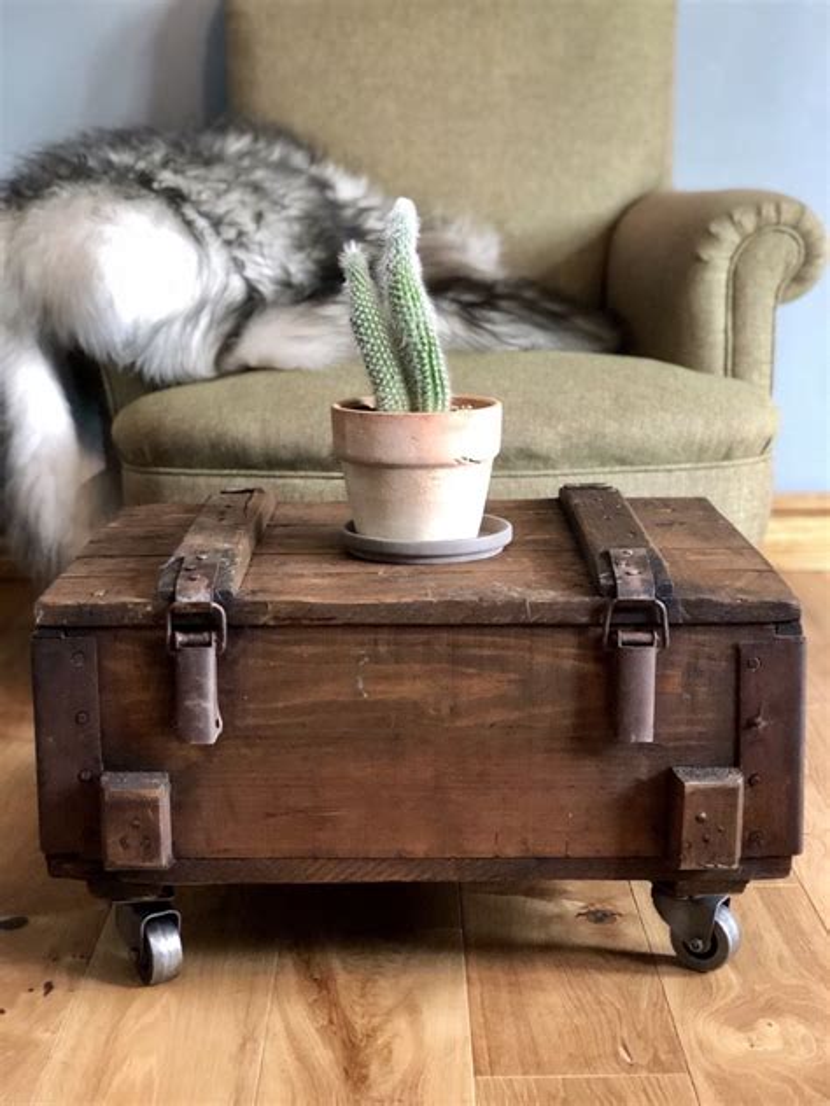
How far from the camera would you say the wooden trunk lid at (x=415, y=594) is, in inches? ~65.1 in
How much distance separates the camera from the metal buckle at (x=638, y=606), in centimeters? ~163.8 cm
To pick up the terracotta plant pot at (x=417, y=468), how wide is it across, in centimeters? ~11.0 cm
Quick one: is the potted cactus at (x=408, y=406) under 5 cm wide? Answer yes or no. no
